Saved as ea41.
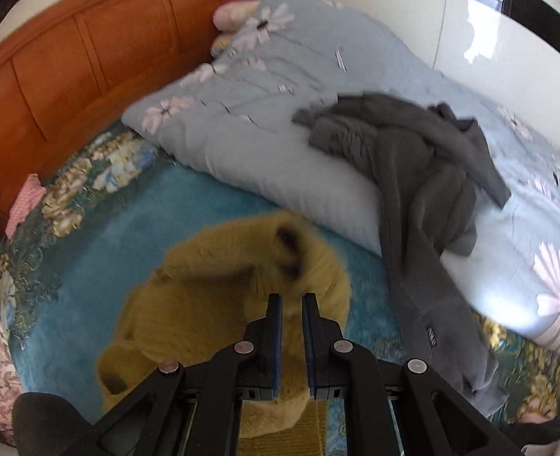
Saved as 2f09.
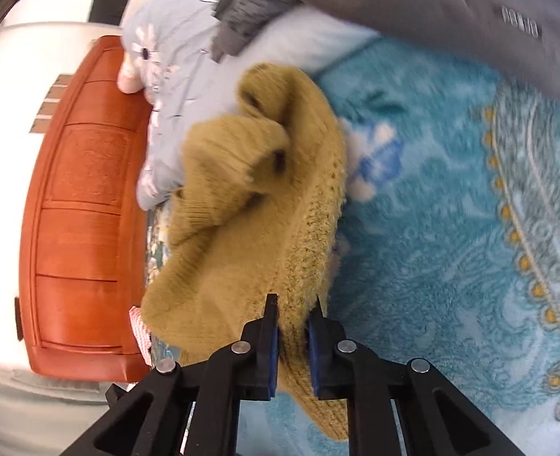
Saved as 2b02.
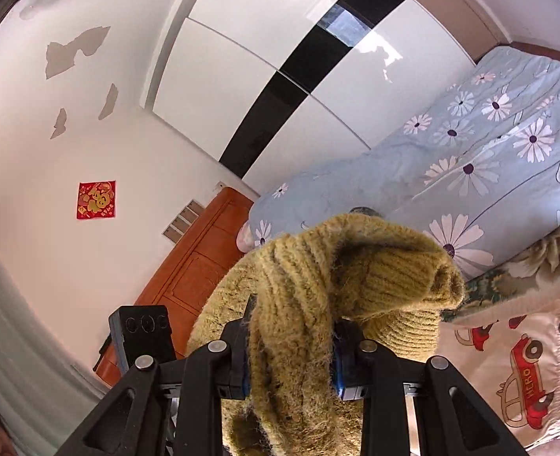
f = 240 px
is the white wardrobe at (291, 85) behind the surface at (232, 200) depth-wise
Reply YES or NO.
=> NO.
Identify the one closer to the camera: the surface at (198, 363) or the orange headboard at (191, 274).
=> The surface at (198, 363), by the look of it.
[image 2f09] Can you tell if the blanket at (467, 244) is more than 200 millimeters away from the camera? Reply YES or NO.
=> NO.
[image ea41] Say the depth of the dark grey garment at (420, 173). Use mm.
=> Close to 302 millimeters.
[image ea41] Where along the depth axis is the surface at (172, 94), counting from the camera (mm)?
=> Estimated at 591 millimeters.
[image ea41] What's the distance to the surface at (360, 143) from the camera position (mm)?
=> Maybe 372 millimeters.
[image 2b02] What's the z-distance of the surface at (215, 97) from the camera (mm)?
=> I'd estimate 1774 millimeters.
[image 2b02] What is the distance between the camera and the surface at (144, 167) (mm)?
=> About 1840 millimeters from the camera.
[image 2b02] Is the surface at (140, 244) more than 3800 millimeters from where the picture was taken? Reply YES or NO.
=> NO.
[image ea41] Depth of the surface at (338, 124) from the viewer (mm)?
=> The depth is 397 millimeters.
